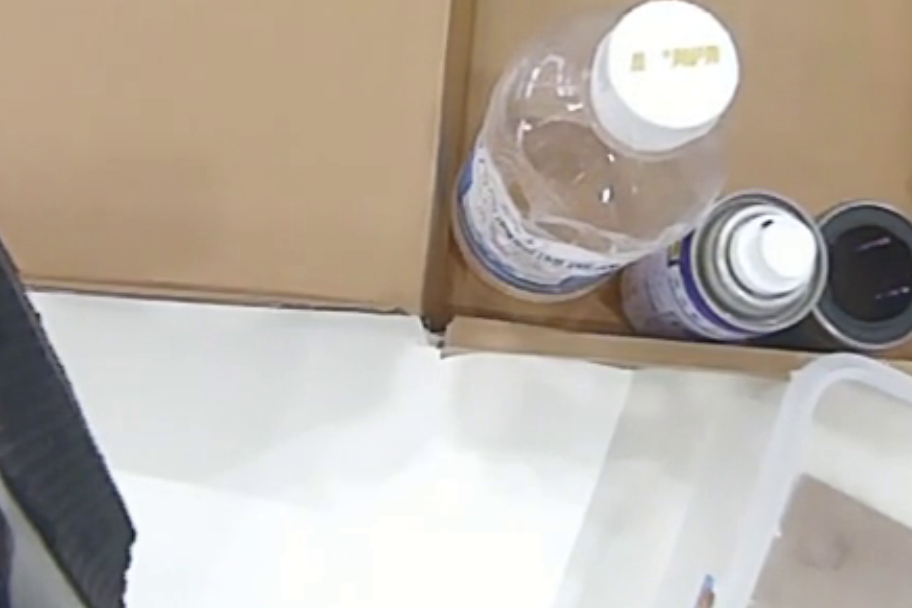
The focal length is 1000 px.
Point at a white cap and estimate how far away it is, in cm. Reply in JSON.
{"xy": [658, 82], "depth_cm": 21.2}
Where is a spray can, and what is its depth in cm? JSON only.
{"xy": [741, 274], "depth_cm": 29.4}
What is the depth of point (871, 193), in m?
0.41
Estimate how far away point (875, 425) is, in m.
0.40
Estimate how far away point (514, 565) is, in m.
0.38
